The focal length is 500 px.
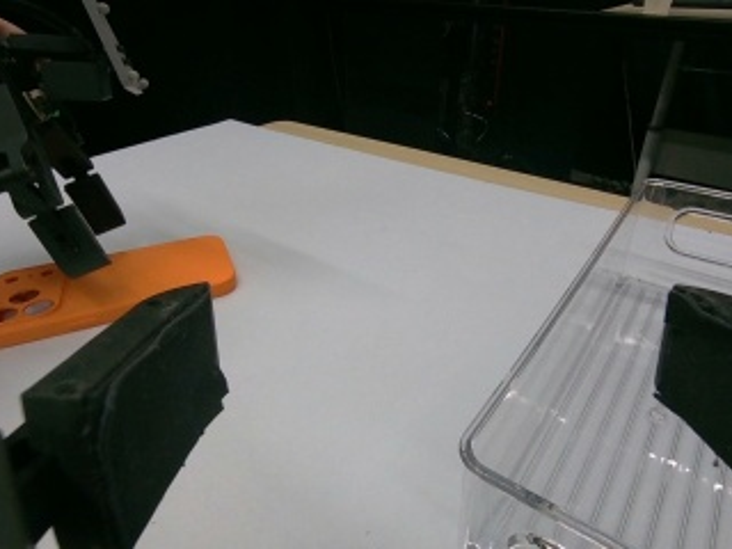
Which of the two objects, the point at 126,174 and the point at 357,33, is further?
the point at 357,33

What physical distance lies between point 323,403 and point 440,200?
264 millimetres

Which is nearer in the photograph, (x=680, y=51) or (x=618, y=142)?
(x=680, y=51)

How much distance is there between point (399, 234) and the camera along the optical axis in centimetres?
41.1

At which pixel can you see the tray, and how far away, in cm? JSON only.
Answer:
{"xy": [643, 378], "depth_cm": 25.9}

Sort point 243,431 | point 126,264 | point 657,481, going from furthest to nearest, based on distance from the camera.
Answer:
point 126,264
point 243,431
point 657,481

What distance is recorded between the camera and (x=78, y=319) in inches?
12.22

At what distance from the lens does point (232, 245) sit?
40.0cm

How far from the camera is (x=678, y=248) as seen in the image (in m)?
0.31

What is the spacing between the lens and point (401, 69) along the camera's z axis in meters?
1.64

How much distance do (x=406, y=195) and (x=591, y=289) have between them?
0.850 ft

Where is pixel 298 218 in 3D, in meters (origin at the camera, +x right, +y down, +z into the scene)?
(-0.058, -0.049, 0.440)

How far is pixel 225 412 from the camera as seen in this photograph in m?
0.25

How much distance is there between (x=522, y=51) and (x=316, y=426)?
6.301ft

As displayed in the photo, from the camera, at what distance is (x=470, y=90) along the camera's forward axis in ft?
6.58

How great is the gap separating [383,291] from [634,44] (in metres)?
1.67

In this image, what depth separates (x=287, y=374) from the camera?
0.909 feet

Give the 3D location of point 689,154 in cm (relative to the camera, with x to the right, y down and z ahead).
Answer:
(100.2, -37.2, 147.5)
